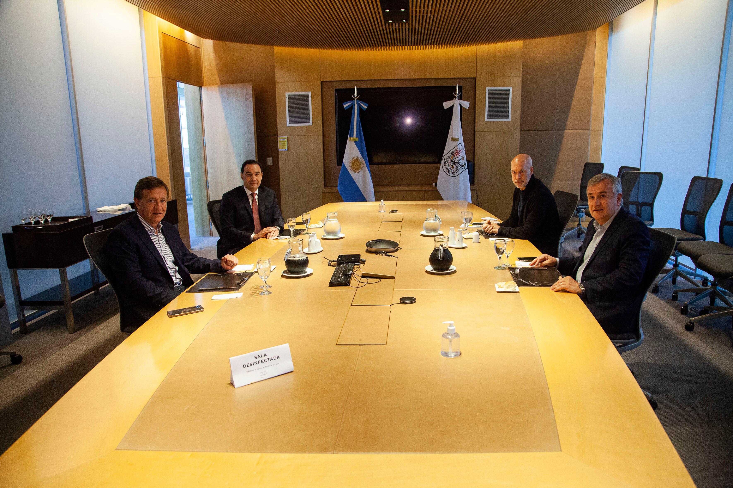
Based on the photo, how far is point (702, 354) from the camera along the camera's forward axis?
3346 mm

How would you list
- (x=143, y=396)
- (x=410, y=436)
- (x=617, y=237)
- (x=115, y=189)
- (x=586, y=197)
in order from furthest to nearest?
(x=586, y=197), (x=115, y=189), (x=617, y=237), (x=143, y=396), (x=410, y=436)

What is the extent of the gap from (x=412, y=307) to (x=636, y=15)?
21.3 ft

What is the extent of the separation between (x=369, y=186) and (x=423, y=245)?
4407 mm

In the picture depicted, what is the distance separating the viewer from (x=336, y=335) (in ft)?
5.81

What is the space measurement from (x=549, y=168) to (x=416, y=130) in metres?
2.20

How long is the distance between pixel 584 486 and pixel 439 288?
4.43ft

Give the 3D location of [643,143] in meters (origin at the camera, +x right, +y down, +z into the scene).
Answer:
(3.61, -1.31, 6.40)

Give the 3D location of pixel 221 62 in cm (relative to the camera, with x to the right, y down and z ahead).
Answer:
(-224, -281, 761)

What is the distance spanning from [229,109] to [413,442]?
22.6 feet

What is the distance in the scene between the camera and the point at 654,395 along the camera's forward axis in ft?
9.22

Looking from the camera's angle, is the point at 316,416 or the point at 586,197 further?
the point at 586,197

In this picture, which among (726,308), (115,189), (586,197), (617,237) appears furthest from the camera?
(586,197)

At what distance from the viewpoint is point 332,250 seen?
10.4 ft

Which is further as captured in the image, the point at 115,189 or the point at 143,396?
the point at 115,189

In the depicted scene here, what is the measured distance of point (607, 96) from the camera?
7.52 m

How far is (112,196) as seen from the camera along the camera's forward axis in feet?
18.3

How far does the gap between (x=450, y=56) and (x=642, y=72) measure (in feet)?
8.58

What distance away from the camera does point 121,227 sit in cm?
264

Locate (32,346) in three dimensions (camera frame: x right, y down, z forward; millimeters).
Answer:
(-2528, 778, 3715)

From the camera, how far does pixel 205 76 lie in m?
7.64

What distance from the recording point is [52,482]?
106 cm

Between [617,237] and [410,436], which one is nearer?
[410,436]
